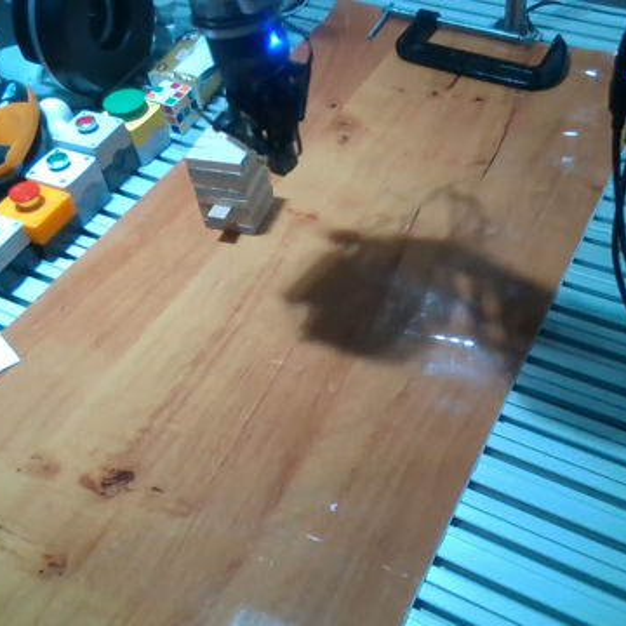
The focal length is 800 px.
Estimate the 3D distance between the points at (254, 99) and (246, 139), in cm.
4.0
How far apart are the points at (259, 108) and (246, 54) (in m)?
0.068
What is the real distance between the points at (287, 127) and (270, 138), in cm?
2.7
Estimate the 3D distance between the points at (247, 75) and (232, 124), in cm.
5.1
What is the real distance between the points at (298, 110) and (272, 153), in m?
0.054
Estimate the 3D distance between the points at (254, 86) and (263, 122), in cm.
4.6
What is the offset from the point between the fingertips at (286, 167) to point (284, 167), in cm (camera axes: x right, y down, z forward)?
0.1, 0.3, -1.8
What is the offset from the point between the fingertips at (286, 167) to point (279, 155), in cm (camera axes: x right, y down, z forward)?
-0.4, -0.8, -2.8
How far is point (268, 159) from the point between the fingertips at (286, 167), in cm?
3.0
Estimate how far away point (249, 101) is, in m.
0.787
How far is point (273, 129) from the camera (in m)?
0.823
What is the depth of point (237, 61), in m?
0.750
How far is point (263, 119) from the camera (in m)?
0.813
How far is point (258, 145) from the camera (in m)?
0.816
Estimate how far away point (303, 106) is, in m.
0.853
